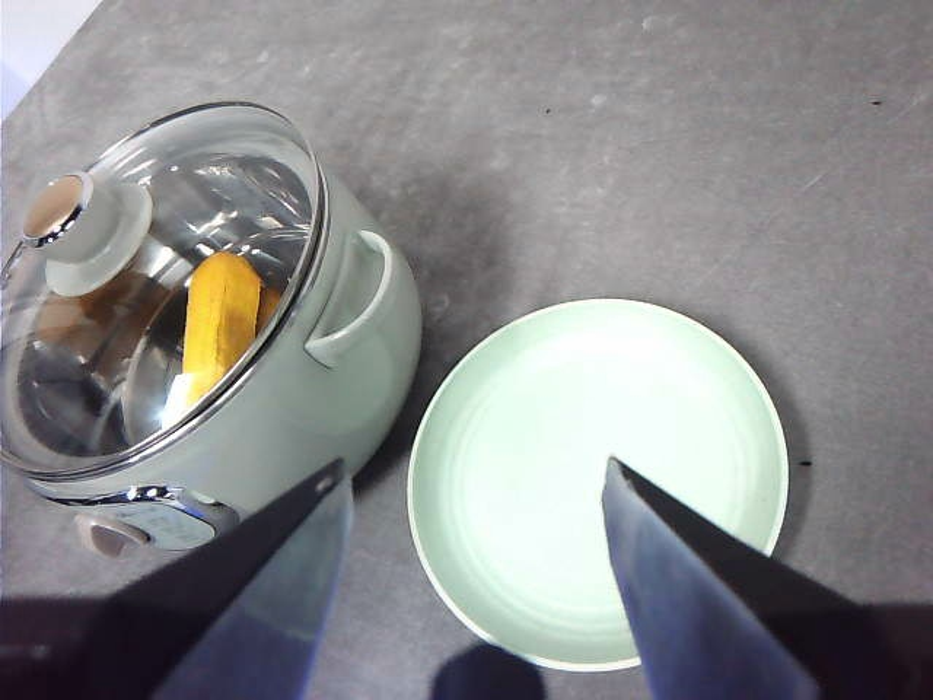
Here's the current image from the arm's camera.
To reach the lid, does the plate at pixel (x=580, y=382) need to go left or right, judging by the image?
left
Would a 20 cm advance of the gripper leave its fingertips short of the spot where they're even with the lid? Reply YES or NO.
YES
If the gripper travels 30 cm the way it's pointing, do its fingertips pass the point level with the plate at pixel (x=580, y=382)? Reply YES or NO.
YES
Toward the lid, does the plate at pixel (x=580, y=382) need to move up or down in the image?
up
